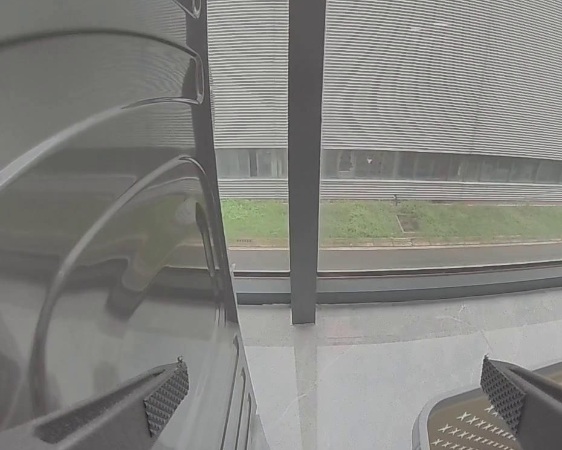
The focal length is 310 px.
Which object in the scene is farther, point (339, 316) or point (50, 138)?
point (339, 316)

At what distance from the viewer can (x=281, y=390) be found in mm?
670

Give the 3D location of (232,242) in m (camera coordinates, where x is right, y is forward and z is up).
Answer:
(-0.137, 0.899, -0.049)

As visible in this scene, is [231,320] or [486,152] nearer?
[231,320]

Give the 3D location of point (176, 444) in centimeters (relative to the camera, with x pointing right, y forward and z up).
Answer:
(-9.4, 23.5, -18.5)

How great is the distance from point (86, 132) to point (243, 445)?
0.537 m

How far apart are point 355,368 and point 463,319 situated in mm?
369

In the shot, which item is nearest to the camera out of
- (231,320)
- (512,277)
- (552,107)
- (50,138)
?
(50,138)

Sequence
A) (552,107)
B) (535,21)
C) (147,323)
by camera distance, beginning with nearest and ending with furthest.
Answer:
(147,323) → (535,21) → (552,107)

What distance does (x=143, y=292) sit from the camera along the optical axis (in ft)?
0.682

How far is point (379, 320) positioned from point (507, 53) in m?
0.801

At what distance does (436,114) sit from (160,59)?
70.2 cm

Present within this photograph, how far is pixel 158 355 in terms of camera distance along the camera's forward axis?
22.5 cm

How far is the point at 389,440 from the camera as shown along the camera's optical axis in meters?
0.538

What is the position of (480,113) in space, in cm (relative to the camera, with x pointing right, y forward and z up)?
(51.0, 68.4, 29.0)

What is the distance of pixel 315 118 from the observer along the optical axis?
583mm

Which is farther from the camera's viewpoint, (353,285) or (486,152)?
(353,285)

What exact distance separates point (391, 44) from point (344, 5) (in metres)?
0.141

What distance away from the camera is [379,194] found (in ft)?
2.690

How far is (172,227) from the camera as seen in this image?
25.6 cm

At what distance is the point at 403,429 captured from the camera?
1.819 ft

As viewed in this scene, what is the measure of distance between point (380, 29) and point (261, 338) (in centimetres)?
81.5

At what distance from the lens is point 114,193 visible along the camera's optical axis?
0.174 metres
